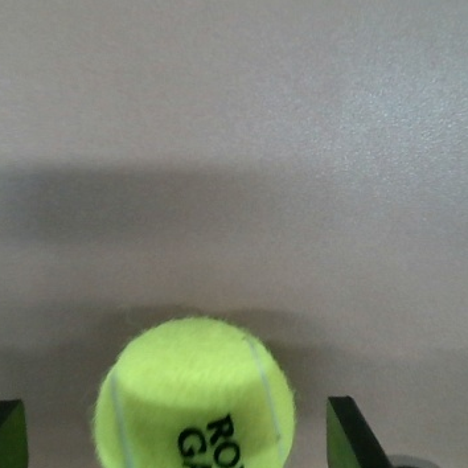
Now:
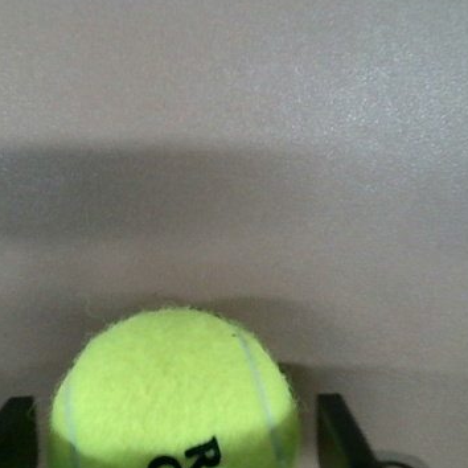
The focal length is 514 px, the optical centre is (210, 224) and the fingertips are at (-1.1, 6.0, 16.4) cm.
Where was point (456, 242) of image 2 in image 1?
[447, 247]
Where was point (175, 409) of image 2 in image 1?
[199, 393]
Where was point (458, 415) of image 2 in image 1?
[445, 404]
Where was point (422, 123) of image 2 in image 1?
[417, 137]
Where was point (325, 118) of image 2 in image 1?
[328, 136]
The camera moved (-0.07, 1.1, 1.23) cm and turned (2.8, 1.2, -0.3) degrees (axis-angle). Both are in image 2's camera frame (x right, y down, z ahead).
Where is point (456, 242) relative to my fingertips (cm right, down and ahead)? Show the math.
Same point in image 1: (447, 247)
Lens distortion: small
Without the rotation = (447, 247) rotated by (-2.8, -1.2, 0.3) degrees = (435, 273)
Disparity in y = 273 - 242 = 31 px
Pixels from centre = 273 - 224 = 49 px
Depth = (focal length * move down - pixels from centre * move ahead) / disparity = (514 * 1.1 - 49 * 1.23) / 31 = (565.4 - 60.27) / 31 = 505.13 / 31 = 16.3 cm
Right of the camera = (x - centre x) * depth / focal length = (456 - 210) * 16.3 / 514 = 7.8 cm
Down from the camera = (y - centre y) * depth / focal length = (242 - 224) * 16.3 / 514 = 0.6 cm
Offset = (right, down, depth) - fingertips = (7.8, 0.6, 16.3) - (-1.1, 6.0, 16.4) = (8.9, -5.4, -0.1) cm
Between the fingers? no
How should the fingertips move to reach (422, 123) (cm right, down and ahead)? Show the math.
Same point in image 1: (417, 137)
Lens distortion: small
Without the rotation = (417, 137) rotated by (-2.8, -1.2, 0.3) degrees = (404, 164)
Disparity in y = 164 - 123 = 41 px
Pixels from centre = 164 - 224 = -60 px
Depth = (focal length * move down - pixels from centre * move ahead) / disparity = (514 * 1.1 - (-60) * 1.23) / 41 = (565.4 - (-73.8)) / 41 = 639.2 / 41 = 15.6 cm
Right of the camera = (x - centre x) * depth / focal length = (422 - 210) * 15.6 / 514 = 6.4 cm
Down from the camera = (y - centre y) * depth / focal length = (123 - 224) * 15.6 / 514 = -3.1 cm
Offset = (right, down, depth) - fingertips = (6.4, -3.1, 15.6) - (-1.1, 6.0, 16.4) = (7.5, -9.1, -0.8) cm
Between the fingers? no
